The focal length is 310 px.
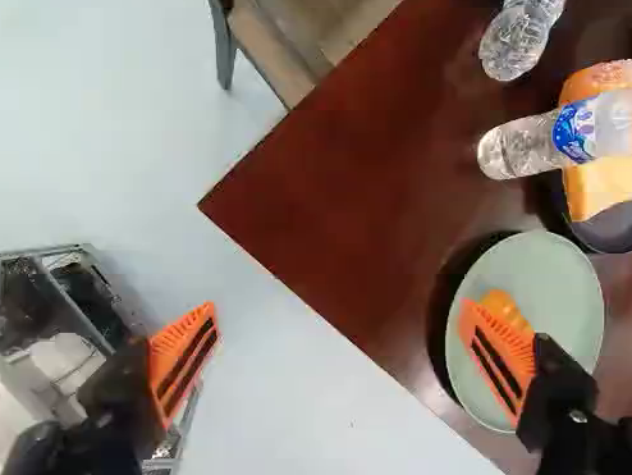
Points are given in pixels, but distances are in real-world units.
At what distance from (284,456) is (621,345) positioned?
3.559 feet

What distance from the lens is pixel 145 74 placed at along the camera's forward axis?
918 millimetres

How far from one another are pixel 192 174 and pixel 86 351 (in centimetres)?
54.1

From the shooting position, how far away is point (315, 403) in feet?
3.617

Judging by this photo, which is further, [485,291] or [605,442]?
[485,291]

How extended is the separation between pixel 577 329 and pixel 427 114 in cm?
36.1

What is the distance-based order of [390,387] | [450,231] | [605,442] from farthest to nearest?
[390,387], [450,231], [605,442]

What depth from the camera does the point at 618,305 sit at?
418 millimetres

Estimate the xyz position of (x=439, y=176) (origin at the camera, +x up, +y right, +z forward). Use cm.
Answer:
(7.1, 14.3, 34.5)

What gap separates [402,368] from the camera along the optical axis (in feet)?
1.131

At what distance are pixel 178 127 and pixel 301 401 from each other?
3.250 feet

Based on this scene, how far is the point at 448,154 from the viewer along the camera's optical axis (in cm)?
34.6

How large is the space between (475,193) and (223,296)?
33.13 inches

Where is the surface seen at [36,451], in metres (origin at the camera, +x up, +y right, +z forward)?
(-0.068, -0.089, 0.099)

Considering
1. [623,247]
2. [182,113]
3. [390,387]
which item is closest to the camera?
[623,247]

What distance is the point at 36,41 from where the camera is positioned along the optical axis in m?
0.861

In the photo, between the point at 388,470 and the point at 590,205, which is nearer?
the point at 590,205

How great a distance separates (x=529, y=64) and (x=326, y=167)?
24.6 cm

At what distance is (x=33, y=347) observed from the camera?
0.561 meters

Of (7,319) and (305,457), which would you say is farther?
(305,457)

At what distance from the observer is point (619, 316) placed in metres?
0.420

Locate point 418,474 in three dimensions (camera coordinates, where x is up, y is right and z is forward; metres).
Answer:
(-0.986, 0.429, 1.209)

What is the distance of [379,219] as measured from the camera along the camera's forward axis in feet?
1.088
